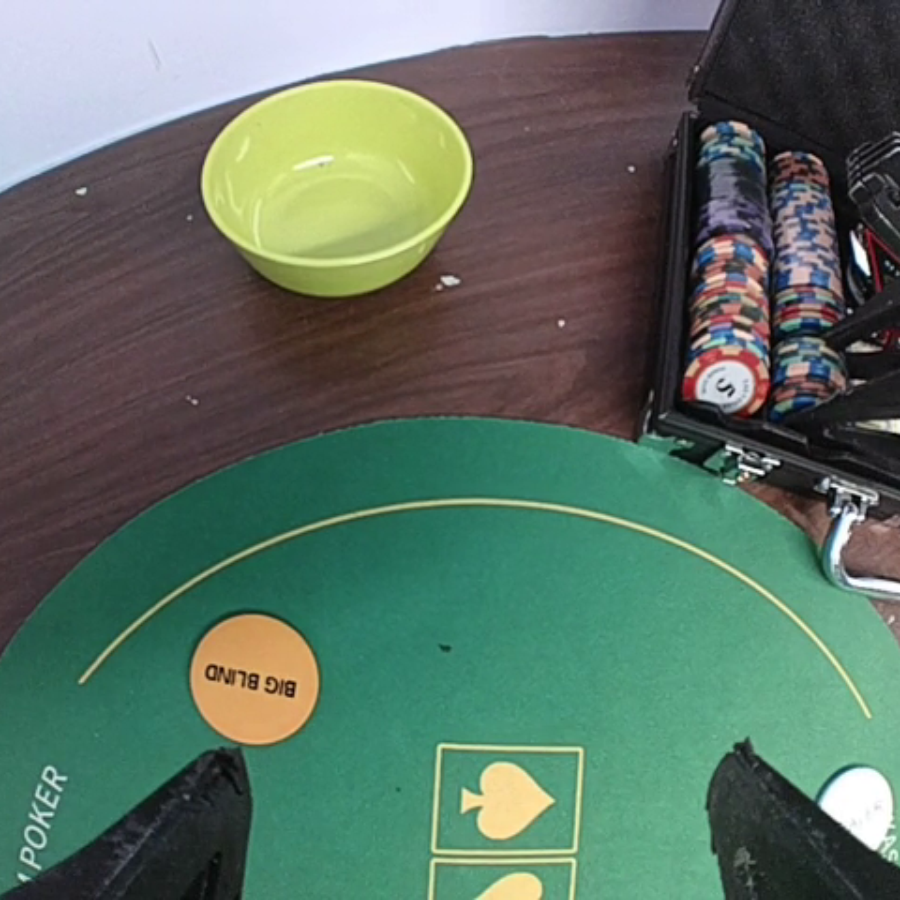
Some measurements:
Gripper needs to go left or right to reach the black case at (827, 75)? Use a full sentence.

With the gripper as reference, the black case at (827, 75) sits to the right.

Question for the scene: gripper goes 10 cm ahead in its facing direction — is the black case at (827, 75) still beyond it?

yes

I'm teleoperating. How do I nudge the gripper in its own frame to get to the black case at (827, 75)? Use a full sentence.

In the end effector's frame, the offset from the fingertips to the black case at (827, 75) is 19.4 cm right, 17.4 cm up and 27.8 cm forward.

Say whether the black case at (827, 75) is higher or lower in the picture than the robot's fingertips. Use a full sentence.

The black case at (827, 75) is higher in the picture.

